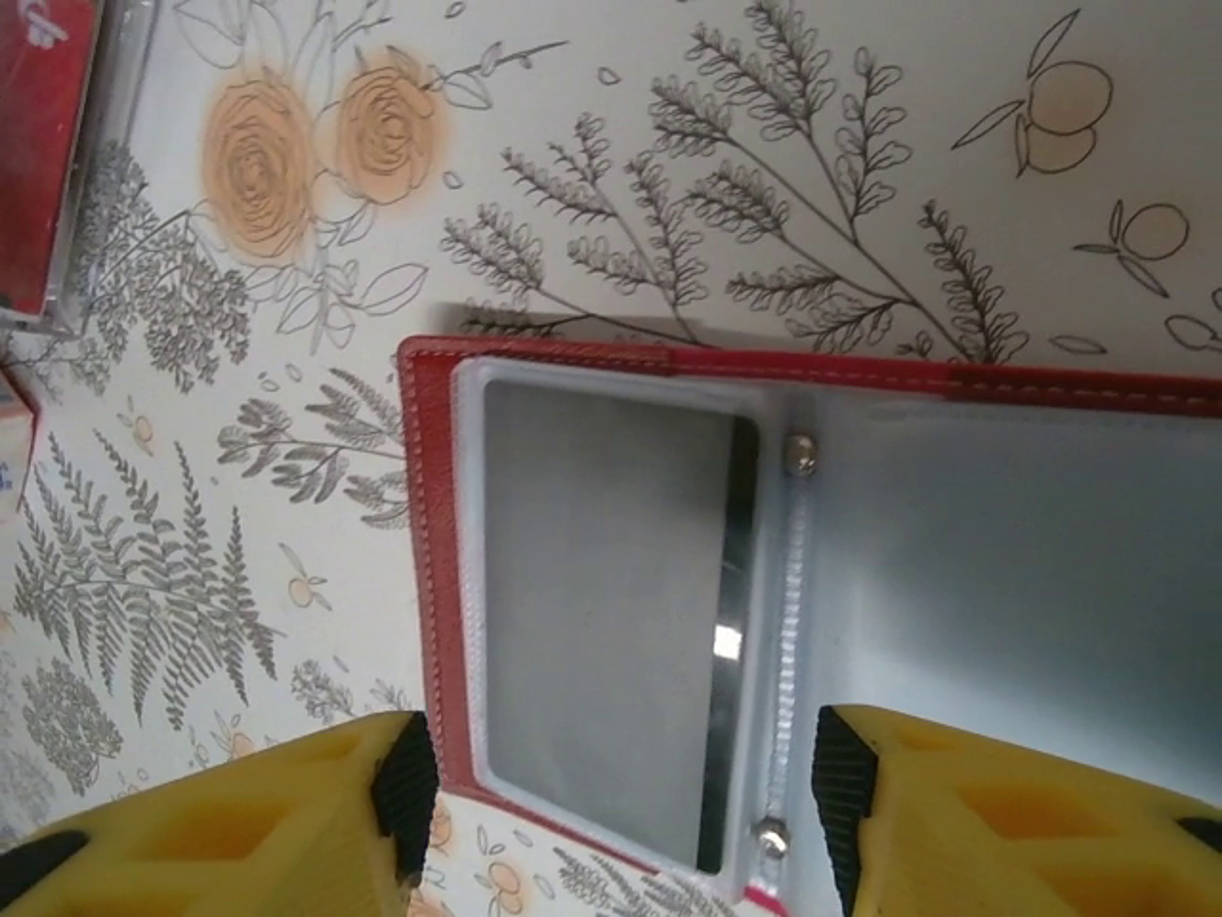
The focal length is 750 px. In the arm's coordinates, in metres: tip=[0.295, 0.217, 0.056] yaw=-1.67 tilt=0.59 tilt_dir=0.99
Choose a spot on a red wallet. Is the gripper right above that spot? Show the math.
Red wallet: at (684, 549)
Spot straight below the gripper: (733, 637)
Error right in the picture ≈ -0.008 m
Error up in the picture ≈ 0.014 m
Picture right, in the arm's axes = (cos(yaw), sin(yaw)) = (cos(-1.67), sin(-1.67)) = (-0.099, -0.995)
Picture up, in the arm's axes = (-sin(yaw), cos(yaw)) = (0.995, -0.099)
Move = error right · picture right + error up · picture up = -0.008 · (-0.099, -0.995) + 0.014 · (0.995, -0.099) = (0.015, 0.007) m
Goal = tip + move = (0.295, 0.217) + (0.015, 0.007) = (0.310, 0.224) m
Distance to move = √(0.015² + 0.007²) = 0.017 m
Lined up (within 0.02 m)? 0.017 < 0.02, so yes
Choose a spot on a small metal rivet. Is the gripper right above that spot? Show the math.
Small metal rivet: at (799, 447)
Spot straight below the gripper: (733, 637)
Error right in the picture ≈ 0.010 m
Error up in the picture ≈ 0.032 m
Picture right, in the arm's axes = (cos(yaw), sin(yaw)) = (cos(-1.67), sin(-1.67)) = (-0.099, -0.995)
Picture up, in the arm's axes = (-sin(yaw), cos(yaw)) = (0.995, -0.099)
Move = error right · picture right + error up · picture up = 0.010 · (-0.099, -0.995) + 0.032 · (0.995, -0.099) = (0.031, -0.013) m
Goal = tip + move = (0.295, 0.217) + (0.031, -0.013) = (0.326, 0.204) m
Distance to move = √(0.031² + (-0.013)²) = 0.034 m
Lined up (within 0.02 m)? 0.034 ≥ 0.02, so no
